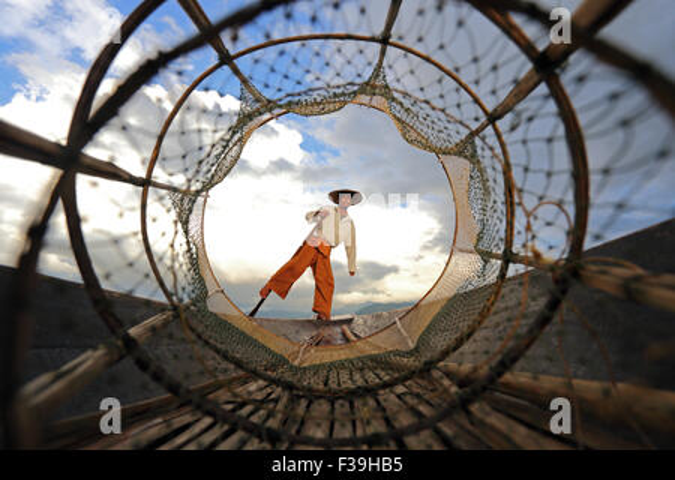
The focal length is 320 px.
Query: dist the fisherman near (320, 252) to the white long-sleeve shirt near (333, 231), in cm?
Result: 33 cm
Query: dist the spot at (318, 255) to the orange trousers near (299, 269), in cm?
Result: 31 cm
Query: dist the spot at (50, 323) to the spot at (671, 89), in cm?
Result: 275 cm
